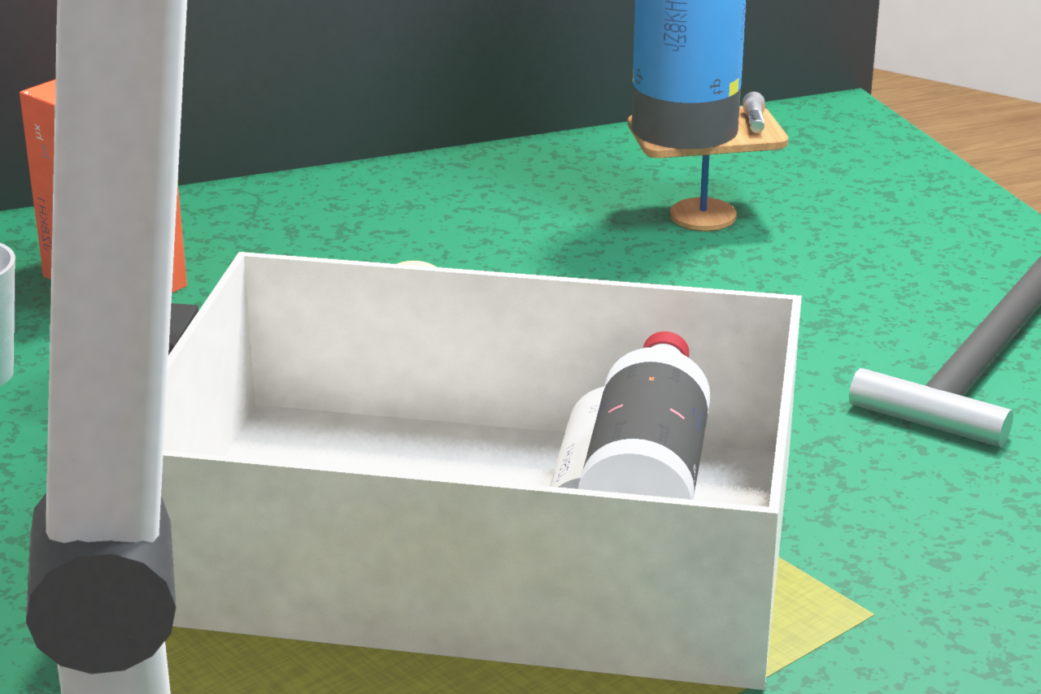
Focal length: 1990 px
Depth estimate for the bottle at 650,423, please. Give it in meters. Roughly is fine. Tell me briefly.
Around 1.1 metres.

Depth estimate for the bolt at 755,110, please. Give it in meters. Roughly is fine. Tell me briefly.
Around 1.6 metres.

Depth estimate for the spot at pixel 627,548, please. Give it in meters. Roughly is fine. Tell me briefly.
Around 1.1 metres.

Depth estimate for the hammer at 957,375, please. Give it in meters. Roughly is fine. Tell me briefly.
Around 1.4 metres.

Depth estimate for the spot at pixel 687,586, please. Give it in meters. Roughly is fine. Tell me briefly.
Around 1.1 metres.

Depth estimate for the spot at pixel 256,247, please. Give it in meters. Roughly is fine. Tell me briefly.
Around 1.6 metres.

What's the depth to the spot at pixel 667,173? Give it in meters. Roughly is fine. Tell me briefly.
1.8 metres.

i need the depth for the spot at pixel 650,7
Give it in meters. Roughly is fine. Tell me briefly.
1.6 metres or so.

